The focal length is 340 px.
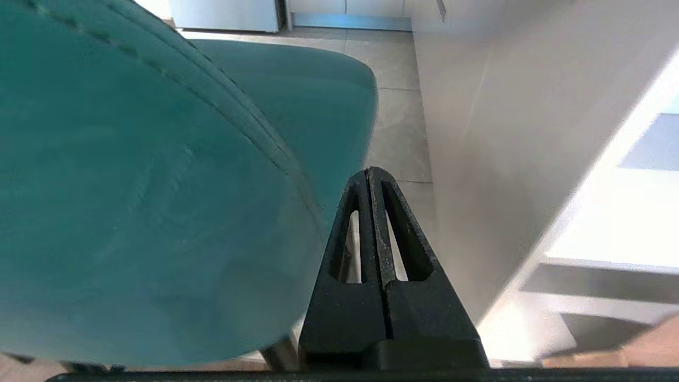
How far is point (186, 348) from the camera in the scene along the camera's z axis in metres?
0.196

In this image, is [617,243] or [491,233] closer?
[617,243]

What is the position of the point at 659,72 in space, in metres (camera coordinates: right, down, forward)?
(0.222, -0.082, 0.240)

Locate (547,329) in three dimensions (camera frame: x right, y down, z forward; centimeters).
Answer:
(42.1, 29.0, 70.0)

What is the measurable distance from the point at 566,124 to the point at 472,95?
14.70 inches

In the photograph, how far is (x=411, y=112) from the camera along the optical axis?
148.3cm

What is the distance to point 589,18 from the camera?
1.051 ft

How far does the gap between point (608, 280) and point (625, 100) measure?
0.706 m

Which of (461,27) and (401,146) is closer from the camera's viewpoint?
(461,27)

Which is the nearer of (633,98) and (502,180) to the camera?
(633,98)

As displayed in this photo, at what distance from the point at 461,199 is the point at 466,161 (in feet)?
0.262

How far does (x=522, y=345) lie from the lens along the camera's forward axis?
67.6cm

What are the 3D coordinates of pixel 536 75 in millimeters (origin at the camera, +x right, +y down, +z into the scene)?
(238, -141, 422)

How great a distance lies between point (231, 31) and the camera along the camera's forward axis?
6.678 ft

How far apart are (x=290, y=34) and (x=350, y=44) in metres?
0.388

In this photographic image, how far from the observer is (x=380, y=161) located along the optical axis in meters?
1.251

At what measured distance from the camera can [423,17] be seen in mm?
1552

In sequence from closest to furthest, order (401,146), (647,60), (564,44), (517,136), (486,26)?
(647,60) → (564,44) → (517,136) → (486,26) → (401,146)

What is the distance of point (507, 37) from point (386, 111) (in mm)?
965

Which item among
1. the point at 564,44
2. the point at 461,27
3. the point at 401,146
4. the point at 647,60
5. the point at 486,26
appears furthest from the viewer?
the point at 401,146

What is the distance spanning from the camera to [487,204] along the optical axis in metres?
0.565

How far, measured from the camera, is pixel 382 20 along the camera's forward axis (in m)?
2.016

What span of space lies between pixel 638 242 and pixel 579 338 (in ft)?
1.210
